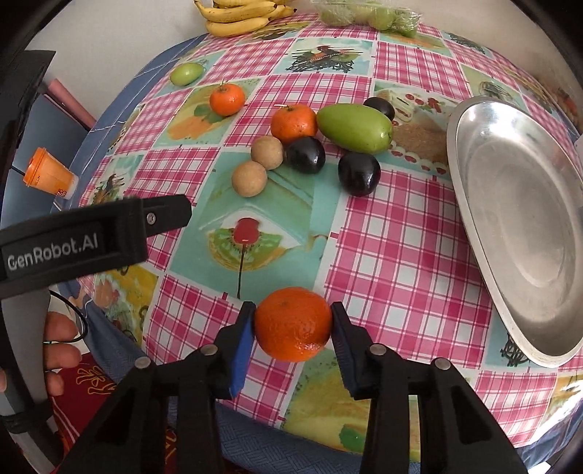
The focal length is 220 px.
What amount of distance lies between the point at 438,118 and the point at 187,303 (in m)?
0.264

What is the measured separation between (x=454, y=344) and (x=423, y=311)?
0.108ft

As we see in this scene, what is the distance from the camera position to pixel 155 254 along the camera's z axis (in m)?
0.167

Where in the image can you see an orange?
[293, 322]

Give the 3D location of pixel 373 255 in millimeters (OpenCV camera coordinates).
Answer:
(50, 3, 129)

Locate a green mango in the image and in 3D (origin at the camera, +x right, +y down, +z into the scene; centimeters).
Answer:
[355,127], at (4.3, -8.0, 12.6)

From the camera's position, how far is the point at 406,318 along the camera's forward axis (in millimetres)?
115

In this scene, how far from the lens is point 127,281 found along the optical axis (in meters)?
0.169

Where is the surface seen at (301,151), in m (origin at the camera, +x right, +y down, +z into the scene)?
(0.008, -0.067, 0.141)

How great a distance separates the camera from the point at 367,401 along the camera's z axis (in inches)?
4.06

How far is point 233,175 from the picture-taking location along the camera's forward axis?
0.146m

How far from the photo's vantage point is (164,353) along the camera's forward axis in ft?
0.456

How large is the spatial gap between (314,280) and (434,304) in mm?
78

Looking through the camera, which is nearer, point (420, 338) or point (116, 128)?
point (420, 338)

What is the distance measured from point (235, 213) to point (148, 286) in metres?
0.098

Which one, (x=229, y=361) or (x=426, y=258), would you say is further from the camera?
(x=426, y=258)

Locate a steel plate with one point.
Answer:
(517, 226)

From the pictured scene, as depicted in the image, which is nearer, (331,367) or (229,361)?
(229,361)

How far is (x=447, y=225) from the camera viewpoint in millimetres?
122

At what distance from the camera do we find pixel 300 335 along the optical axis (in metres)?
0.093
